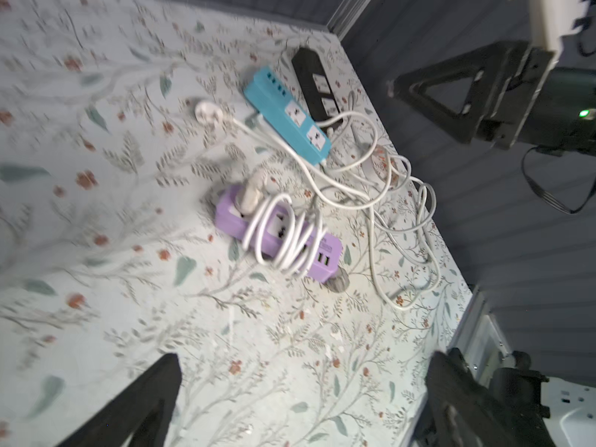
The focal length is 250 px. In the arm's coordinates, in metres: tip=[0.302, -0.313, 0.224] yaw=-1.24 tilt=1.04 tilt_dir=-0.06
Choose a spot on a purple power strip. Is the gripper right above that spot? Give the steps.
Purple power strip: pixel (231, 222)
Going straight down, the gripper lands at: (188, 358)
Gap right in the image ≈ 0.015 m
Gap up in the image ≈ 0.131 m
Image right, in the arm's axes = (cos(yaw), sin(yaw)) = (cos(-1.24), sin(-1.24)) = (0.325, -0.946)
Image up, in the arm's axes = (-sin(yaw), cos(yaw)) = (0.946, 0.325)
Move = gap right * image right + gap up * image up = 0.015 * (0.325, -0.946) + 0.131 * (0.946, 0.325) = (0.129, 0.028) m
Goal = tip + move = (0.302, -0.313) + (0.129, 0.028) = (0.431, -0.285) m
Distance to move = sqrt(0.129^2 + 0.028^2) = 0.132 m
Lined up (within 0.02 m)? 0.132 >= 0.02, so no
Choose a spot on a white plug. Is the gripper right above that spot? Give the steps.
White plug: pixel (209, 112)
Going straight down, the gripper lands at: (188, 358)
Gap right in the image ≈ -0.032 m (measured parallel to the ground, though from here the point appears right of the landing spot)
Gap up in the image ≈ 0.271 m
Image right, in the arm's axes = (cos(yaw), sin(yaw)) = (cos(-1.24), sin(-1.24)) = (0.325, -0.946)
Image up, in the arm's axes = (-sin(yaw), cos(yaw)) = (0.946, 0.325)
Move = gap right * image right + gap up * image up = -0.032 * (0.325, -0.946) + 0.271 * (0.946, 0.325) = (0.246, 0.118) m
Goal = tip + move = (0.302, -0.313) + (0.246, 0.118) = (0.548, -0.195) m
Distance to move = sqrt(0.246^2 + 0.118^2) = 0.273 m
Lined up (within 0.02 m)? 0.273 >= 0.02, so no
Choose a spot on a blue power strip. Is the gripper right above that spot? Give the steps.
Blue power strip: pixel (266, 92)
Going straight down, the gripper lands at: (188, 358)
Gap right in the image ≈ 0.036 m
Gap up in the image ≈ 0.331 m
Image right, in the arm's axes = (cos(yaw), sin(yaw)) = (cos(-1.24), sin(-1.24)) = (0.325, -0.946)
Image up, in the arm's axes = (-sin(yaw), cos(yaw)) = (0.946, 0.325)
Move = gap right * image right + gap up * image up = 0.036 * (0.325, -0.946) + 0.331 * (0.946, 0.325) = (0.325, 0.074) m
Goal = tip + move = (0.302, -0.313) + (0.325, 0.074) = (0.627, -0.239) m
Distance to move = sqrt(0.325^2 + 0.074^2) = 0.333 m
Lined up (within 0.02 m)? 0.333 >= 0.02, so no
